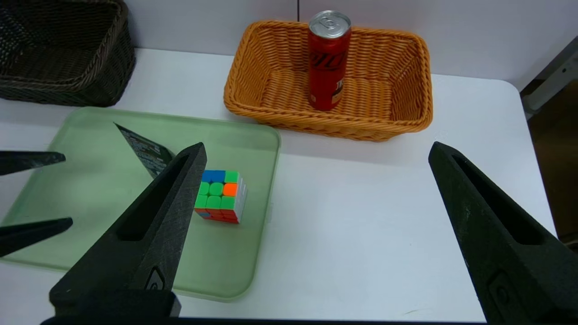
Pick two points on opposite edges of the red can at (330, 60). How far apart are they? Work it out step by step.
Physical size: about 5.2 cm
Opposite edges: (309, 60), (346, 60)
Apparent size = 346 - 309 = 37 px
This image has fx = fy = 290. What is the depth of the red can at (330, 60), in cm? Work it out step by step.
Depth = focal length * physical size / apparent size = 290 * 5.2 / 37 = 40.8 cm
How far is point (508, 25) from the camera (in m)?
0.45
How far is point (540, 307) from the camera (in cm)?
6.3
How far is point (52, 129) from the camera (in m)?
0.51
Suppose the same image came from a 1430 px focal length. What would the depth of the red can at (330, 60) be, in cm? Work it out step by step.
Depth = focal length * physical size / apparent size = 1430 * 5.2 / 37 = 201.0 cm
